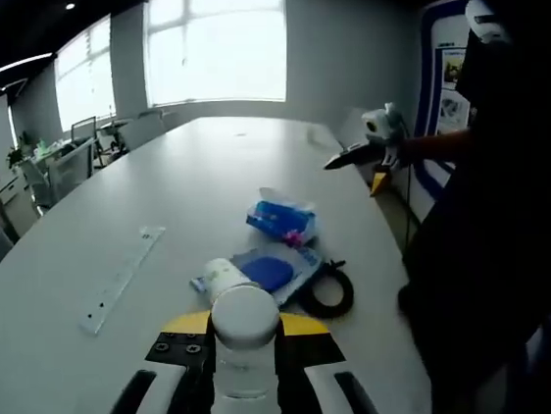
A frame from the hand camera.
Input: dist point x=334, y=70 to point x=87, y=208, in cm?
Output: 211.2 cm
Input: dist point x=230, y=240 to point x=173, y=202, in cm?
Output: 24.4 cm
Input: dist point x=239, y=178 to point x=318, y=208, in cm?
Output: 28.0 cm
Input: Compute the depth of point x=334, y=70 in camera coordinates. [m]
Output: 1.608 m
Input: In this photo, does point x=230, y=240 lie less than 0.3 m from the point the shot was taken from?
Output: no
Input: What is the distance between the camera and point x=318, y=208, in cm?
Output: 53.7 cm
